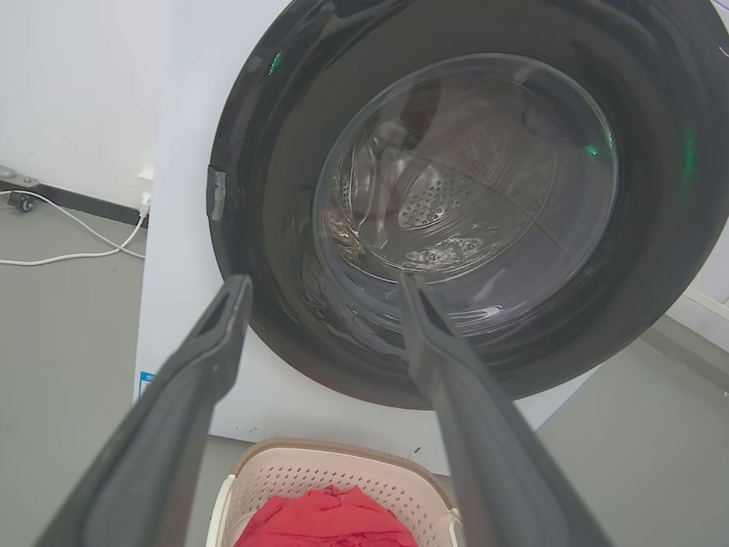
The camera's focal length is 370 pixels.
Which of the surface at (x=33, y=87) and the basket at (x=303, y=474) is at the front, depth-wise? basket at (x=303, y=474)
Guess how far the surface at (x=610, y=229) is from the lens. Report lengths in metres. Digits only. 0.403
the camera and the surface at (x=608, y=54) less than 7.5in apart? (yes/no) no
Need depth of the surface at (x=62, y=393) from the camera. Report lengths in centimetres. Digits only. 58.3
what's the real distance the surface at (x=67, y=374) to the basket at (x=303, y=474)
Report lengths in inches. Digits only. 17.9
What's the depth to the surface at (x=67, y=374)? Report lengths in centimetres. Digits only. 61.1
